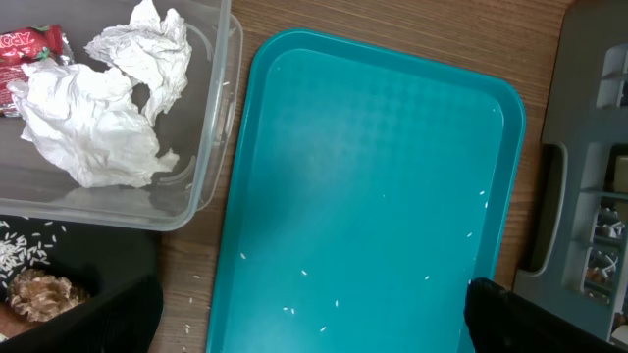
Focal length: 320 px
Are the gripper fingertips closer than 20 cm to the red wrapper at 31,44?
No
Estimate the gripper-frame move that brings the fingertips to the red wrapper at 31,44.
21.8 cm to the left / 5.7 cm up / 19.3 cm forward
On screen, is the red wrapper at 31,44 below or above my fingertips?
Above
